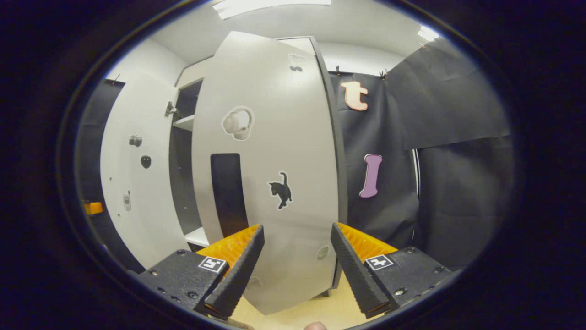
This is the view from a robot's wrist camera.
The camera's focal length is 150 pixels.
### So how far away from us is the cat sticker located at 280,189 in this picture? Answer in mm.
About 296 millimeters.

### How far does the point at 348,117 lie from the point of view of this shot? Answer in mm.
About 835 millimeters.

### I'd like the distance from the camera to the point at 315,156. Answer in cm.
About 29 centimeters.

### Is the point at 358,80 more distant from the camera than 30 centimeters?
Yes.

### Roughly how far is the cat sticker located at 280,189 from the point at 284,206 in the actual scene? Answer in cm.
About 4 centimeters.

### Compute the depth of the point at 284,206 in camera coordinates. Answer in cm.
About 30 centimeters.

